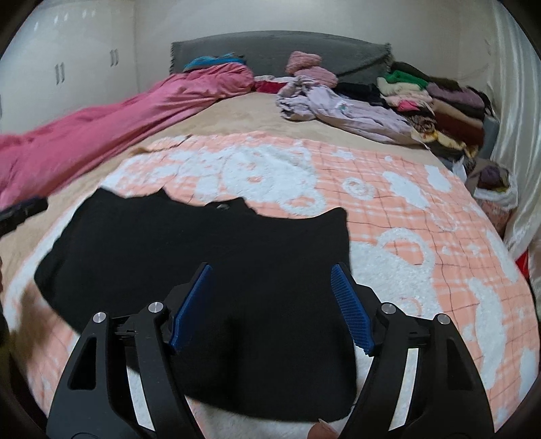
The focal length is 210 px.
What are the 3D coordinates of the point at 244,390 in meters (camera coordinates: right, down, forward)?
(-0.018, 0.128, 0.111)

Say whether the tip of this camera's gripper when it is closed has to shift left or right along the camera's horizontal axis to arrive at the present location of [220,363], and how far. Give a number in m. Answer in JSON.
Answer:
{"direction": "left", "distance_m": 0.039}

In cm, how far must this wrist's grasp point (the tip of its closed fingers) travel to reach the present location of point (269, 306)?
6.2

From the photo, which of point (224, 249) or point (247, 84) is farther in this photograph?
point (247, 84)

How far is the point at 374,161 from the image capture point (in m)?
0.47

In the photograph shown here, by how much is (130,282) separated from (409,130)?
834mm

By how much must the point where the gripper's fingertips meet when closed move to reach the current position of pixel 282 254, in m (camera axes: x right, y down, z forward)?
(0.012, 0.006, 0.095)

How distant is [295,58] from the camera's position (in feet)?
4.27

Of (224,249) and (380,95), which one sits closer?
(224,249)

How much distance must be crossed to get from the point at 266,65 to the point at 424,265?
76.09 inches

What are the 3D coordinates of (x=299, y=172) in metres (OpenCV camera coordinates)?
(0.056, -0.083, 0.394)

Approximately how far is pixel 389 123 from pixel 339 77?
120.8 cm

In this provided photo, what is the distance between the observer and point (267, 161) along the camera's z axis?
16.70 inches

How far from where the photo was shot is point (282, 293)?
7.15 inches

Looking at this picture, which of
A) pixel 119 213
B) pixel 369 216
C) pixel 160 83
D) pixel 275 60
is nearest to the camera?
pixel 119 213

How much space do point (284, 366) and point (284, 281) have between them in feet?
0.27

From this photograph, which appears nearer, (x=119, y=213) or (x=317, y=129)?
(x=119, y=213)

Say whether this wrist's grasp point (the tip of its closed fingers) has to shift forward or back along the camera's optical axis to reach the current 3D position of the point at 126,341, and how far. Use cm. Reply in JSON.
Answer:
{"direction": "back", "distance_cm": 7.3}

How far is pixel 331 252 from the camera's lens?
0.704 ft

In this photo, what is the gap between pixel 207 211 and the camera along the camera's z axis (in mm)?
269

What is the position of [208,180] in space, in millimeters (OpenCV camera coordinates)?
(-115, -65, 373)

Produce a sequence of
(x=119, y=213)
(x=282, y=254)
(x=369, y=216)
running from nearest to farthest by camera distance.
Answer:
(x=282, y=254) → (x=119, y=213) → (x=369, y=216)

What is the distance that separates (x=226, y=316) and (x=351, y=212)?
236 millimetres

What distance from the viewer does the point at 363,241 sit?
0.26 metres

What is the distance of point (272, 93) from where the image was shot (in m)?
1.34

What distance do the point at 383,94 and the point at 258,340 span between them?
1848 mm

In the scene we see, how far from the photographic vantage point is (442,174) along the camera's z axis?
445 millimetres
